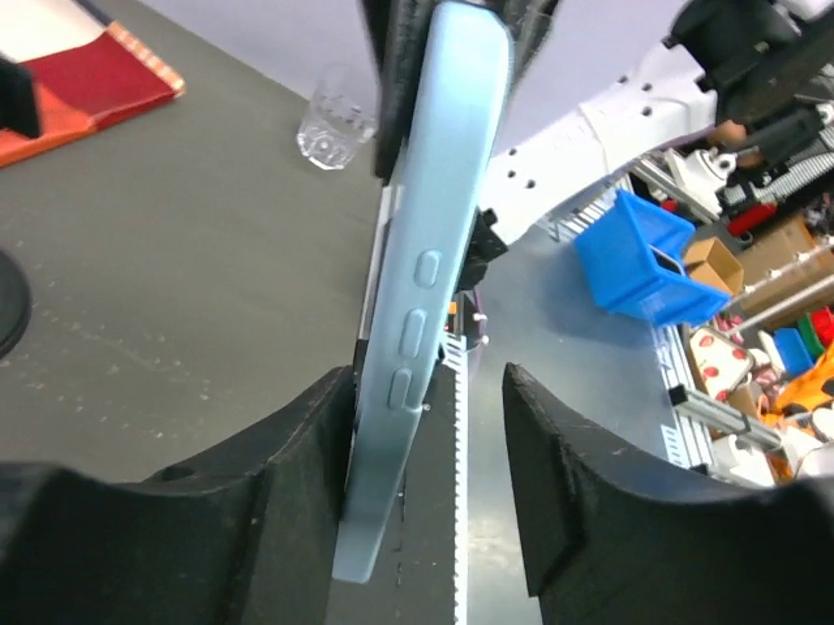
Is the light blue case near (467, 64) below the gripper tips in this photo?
No.
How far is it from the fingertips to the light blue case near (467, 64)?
About 9.2 cm from the light blue case near (467, 64).
